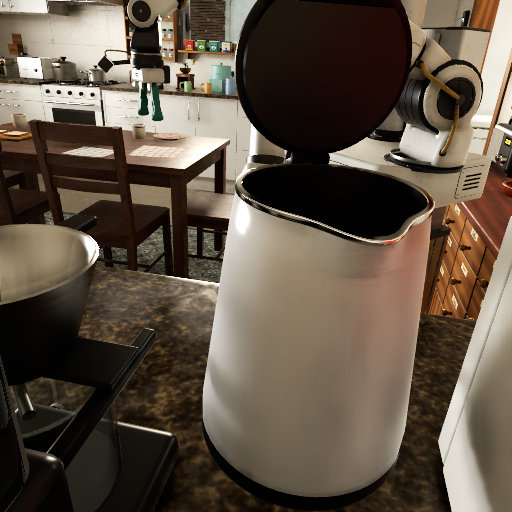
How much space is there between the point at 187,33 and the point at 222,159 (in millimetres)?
2265

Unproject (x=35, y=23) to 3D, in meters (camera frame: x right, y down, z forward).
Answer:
(-2.282, -2.406, 4.404)

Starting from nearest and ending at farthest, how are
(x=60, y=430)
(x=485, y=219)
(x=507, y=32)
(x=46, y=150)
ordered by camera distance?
1. (x=60, y=430)
2. (x=485, y=219)
3. (x=46, y=150)
4. (x=507, y=32)

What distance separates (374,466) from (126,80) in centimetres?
483.9

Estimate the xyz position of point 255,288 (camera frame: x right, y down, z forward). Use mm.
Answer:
(0, 18, 239)

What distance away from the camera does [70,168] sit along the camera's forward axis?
212.2 centimetres

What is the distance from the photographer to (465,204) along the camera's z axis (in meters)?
1.183

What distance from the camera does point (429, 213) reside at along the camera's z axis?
229mm

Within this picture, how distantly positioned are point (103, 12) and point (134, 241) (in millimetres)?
3372

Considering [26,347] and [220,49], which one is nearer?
[26,347]

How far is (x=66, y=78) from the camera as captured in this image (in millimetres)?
4035

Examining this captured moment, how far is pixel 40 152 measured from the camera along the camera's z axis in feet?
6.062

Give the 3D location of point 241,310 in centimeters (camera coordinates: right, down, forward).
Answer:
(-0.9, 3.2, 25.1)

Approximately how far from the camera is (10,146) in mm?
2210

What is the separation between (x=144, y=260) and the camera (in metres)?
2.763

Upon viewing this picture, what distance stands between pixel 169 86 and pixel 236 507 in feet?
14.555

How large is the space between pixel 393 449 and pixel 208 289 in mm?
449

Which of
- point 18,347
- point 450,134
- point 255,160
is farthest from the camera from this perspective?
point 450,134

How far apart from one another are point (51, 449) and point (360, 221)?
9.77 inches

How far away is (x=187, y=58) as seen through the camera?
4.162m

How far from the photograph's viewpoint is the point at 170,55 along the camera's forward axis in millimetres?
4203

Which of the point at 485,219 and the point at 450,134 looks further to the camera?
the point at 485,219
